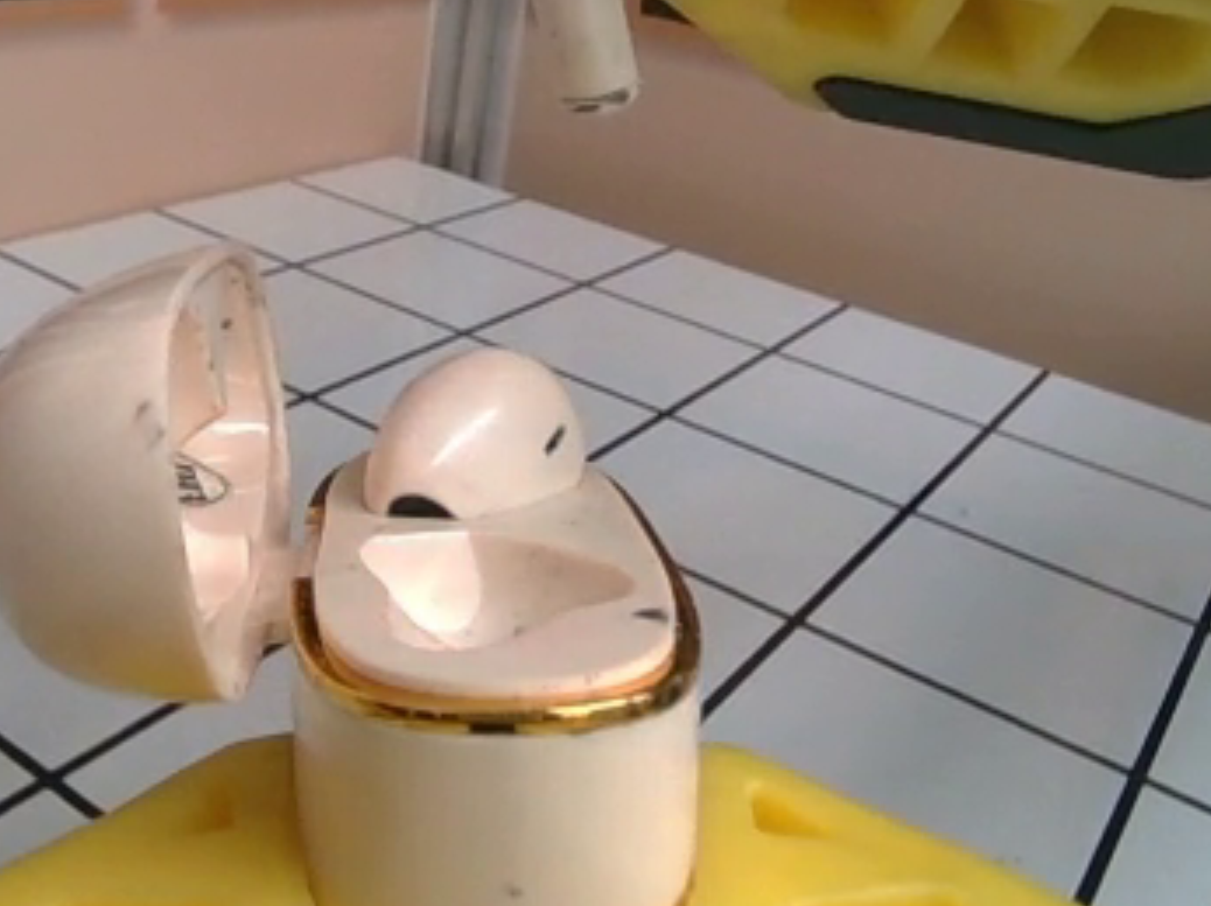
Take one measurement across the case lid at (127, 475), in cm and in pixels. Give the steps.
True size: about 2.3 cm
Endpoints: (120, 278), (135, 690)
Size in the image = sqrt((135 - 120)^2 + (690 - 278)^2) = 412 px
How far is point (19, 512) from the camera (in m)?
0.072
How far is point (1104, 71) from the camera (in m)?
0.115
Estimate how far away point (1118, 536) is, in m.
0.499
